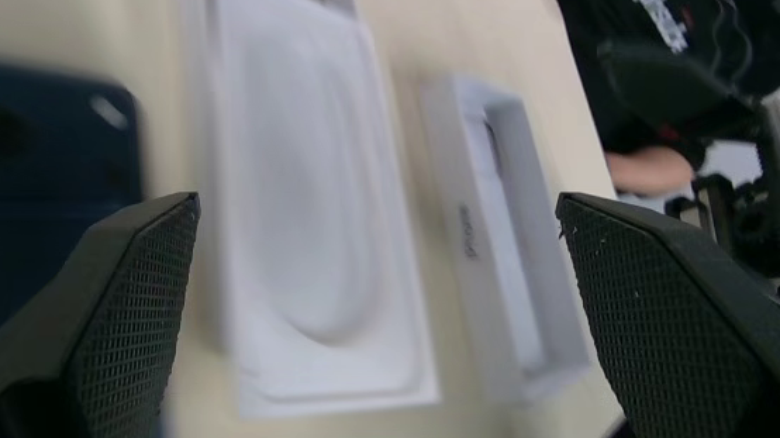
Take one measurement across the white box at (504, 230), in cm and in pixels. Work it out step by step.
Physical span ≈ 18.9 cm
Edge pixels: (473, 81), (540, 398)
Apparent span = √((540 - 473)² + (398 - 81)²) = 324 px
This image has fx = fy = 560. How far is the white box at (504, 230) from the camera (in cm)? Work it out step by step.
Distance = focal length · physical span / apparent span = 560 · 18.9 / 324 = 32.7 cm
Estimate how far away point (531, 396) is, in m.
0.31
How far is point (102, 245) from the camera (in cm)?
7.2
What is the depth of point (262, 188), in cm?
20.5
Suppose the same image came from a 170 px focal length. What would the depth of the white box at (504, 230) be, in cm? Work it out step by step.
Distance = focal length · physical span / apparent span = 170 · 18.9 / 324 = 9.9 cm
